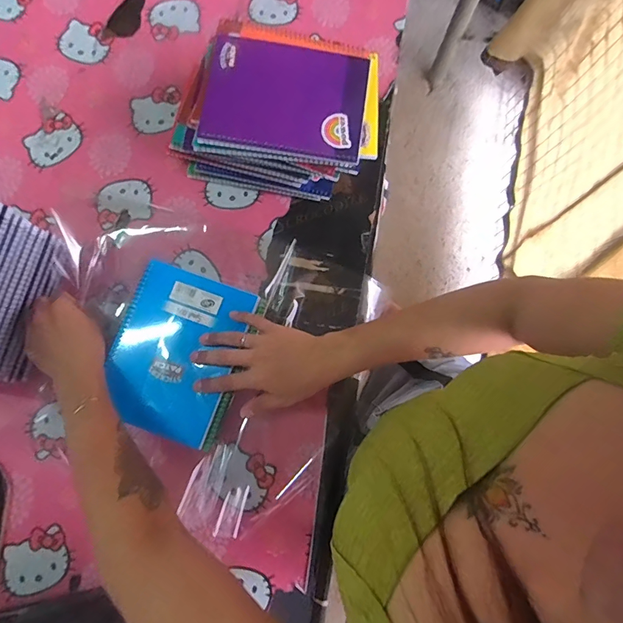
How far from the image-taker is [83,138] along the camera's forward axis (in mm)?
643

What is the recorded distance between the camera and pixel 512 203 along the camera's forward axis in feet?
5.050

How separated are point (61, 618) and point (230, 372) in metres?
0.349

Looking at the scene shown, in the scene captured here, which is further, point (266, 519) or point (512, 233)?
point (512, 233)

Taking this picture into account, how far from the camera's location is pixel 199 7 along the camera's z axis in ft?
2.267

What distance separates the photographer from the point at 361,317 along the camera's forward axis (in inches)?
23.68

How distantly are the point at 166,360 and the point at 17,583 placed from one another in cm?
33.8

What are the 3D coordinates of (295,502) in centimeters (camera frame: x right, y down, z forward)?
(-2.1, 25.3, 55.7)

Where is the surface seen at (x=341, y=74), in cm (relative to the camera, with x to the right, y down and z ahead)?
(3.8, -30.3, 53.6)

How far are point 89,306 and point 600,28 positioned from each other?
1.582m

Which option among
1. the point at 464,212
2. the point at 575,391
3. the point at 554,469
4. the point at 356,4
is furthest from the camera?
the point at 464,212

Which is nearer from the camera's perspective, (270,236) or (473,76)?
(270,236)

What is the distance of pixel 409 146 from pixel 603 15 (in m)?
0.727

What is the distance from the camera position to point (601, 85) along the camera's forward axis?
117.5 cm

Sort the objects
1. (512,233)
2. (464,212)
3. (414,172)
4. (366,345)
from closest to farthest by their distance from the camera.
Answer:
(366,345)
(512,233)
(464,212)
(414,172)

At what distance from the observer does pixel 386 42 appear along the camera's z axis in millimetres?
686

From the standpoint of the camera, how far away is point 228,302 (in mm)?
539

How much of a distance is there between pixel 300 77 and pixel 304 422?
455 mm

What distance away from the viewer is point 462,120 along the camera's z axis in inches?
67.29

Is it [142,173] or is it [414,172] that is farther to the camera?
[414,172]

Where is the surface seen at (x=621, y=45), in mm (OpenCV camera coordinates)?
(829, -712, 1125)

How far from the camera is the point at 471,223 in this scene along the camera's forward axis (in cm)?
164.2

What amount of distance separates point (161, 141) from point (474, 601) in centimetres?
67.0
